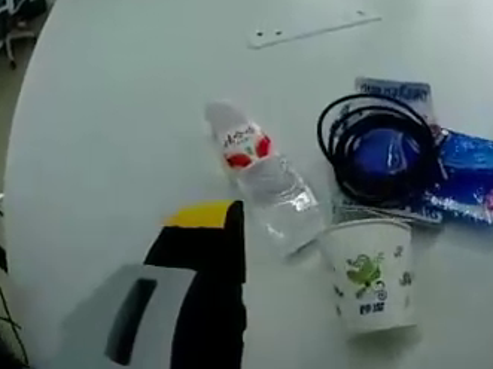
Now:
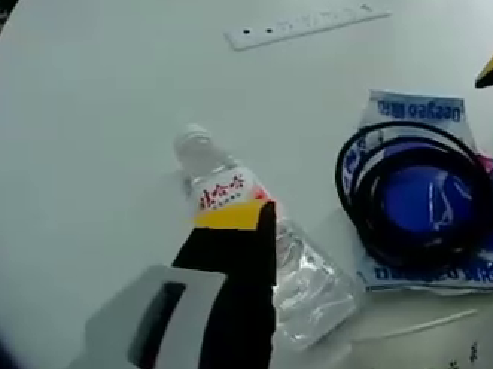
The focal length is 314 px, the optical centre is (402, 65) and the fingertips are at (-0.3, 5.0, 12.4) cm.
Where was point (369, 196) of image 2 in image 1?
[344, 148]
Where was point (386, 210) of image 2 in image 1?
[356, 158]
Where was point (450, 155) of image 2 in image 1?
[407, 121]
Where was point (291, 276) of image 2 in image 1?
[283, 195]
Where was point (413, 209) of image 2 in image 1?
[376, 158]
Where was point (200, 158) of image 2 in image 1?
[224, 116]
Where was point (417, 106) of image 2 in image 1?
[391, 89]
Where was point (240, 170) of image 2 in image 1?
[251, 125]
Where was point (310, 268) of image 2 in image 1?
[298, 195]
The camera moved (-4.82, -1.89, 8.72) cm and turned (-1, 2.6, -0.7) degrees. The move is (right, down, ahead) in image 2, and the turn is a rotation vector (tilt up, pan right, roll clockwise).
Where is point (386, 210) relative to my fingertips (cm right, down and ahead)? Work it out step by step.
Match in image 1: (356, 158)
Lens distortion: too large to triangulate
Depth ~ 21.5 cm
Right of the camera ~ -1.2 cm
Down from the camera ~ 10.7 cm
Offset = (right, down, depth) - fingertips = (-1.2, 10.7, 21.5) - (-0.3, 5.0, 12.4) = (-0.9, 5.7, 9.1) cm
Between the fingers? no
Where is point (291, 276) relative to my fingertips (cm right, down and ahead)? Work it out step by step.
Match in image 1: (283, 195)
Lens distortion: too large to triangulate
Depth ~ 13.9 cm
Right of the camera ~ -6.2 cm
Down from the camera ~ 11.8 cm
Offset = (right, down, depth) - fingertips = (-6.2, 11.8, 13.9) - (-0.3, 5.0, 12.4) = (-5.9, 6.8, 1.5) cm
Between the fingers? no
